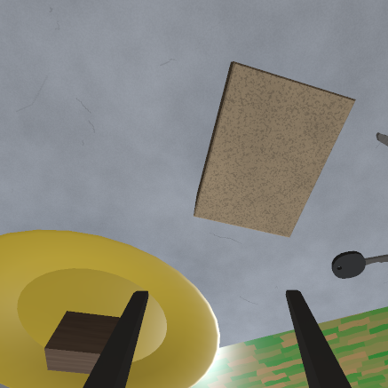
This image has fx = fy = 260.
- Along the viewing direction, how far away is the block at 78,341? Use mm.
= 219
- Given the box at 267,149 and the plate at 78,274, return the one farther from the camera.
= plate
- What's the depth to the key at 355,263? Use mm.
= 198
